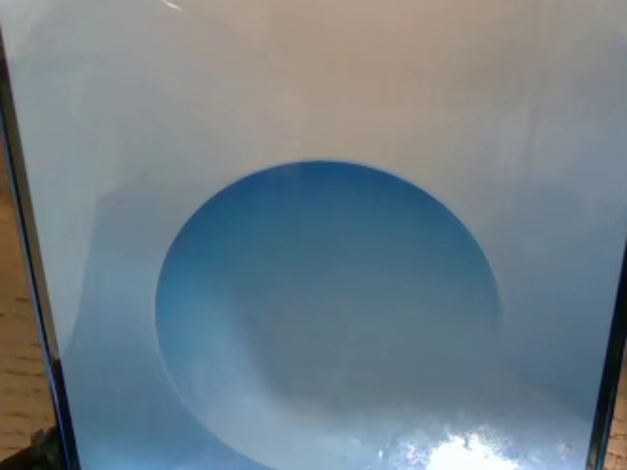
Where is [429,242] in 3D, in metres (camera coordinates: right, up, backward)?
(0.014, -0.001, -0.072)

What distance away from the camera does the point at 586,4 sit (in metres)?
0.062

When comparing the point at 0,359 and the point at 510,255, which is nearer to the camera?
the point at 510,255

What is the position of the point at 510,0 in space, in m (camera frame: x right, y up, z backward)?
(0.020, 0.024, -0.062)

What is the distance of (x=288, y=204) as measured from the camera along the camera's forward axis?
0.238 feet

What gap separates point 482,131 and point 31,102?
0.166 ft

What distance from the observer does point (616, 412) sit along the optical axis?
87 millimetres

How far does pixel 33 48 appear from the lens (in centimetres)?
7.0

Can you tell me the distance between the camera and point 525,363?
0.252 ft

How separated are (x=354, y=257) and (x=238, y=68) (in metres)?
0.025

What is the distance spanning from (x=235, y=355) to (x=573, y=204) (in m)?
0.046

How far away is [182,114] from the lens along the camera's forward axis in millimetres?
70

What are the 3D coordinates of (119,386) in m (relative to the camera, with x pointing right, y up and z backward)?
(-0.026, -0.020, -0.084)

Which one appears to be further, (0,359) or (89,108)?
(0,359)

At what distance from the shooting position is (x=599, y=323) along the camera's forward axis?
7.4 centimetres

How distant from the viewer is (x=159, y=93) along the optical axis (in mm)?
70

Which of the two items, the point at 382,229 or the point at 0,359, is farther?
the point at 0,359

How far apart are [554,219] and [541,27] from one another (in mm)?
22

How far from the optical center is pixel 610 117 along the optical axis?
0.065 metres

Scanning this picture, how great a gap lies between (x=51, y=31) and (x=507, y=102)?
50 millimetres

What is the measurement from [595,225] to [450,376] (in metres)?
0.026
